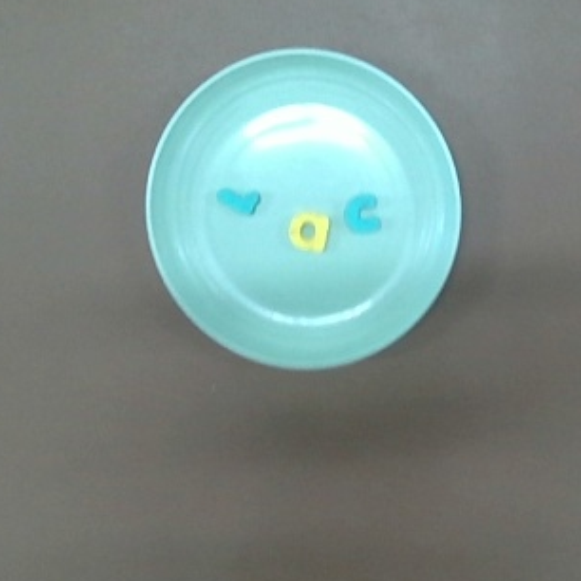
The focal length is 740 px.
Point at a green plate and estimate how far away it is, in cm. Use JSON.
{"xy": [306, 190], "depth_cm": 47.3}
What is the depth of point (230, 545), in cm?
54.5
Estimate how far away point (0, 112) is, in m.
0.476
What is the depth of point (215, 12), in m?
0.455
